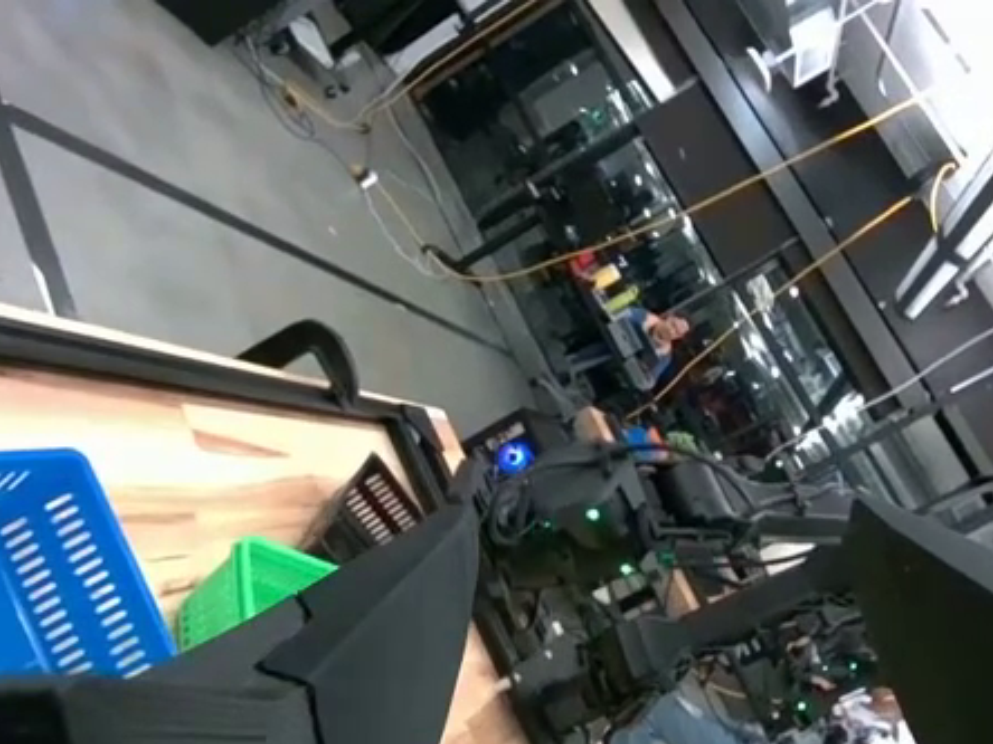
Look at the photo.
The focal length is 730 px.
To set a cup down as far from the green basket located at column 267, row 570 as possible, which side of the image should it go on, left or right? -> right
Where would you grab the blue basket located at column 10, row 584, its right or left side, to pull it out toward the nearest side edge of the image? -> left
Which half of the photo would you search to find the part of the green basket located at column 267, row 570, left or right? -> left
